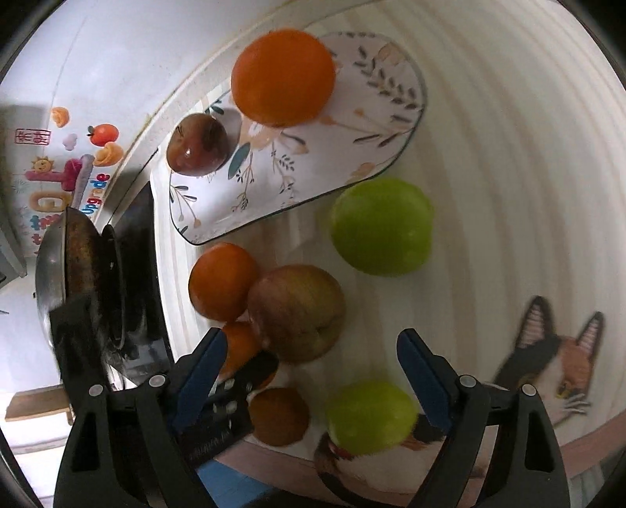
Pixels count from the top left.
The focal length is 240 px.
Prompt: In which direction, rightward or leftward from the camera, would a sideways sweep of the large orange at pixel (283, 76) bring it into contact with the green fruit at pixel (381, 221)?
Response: rightward

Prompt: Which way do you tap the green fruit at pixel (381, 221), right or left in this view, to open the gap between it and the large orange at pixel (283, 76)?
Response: right

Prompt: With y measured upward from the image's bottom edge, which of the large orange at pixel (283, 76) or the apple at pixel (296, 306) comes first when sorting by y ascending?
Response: the apple

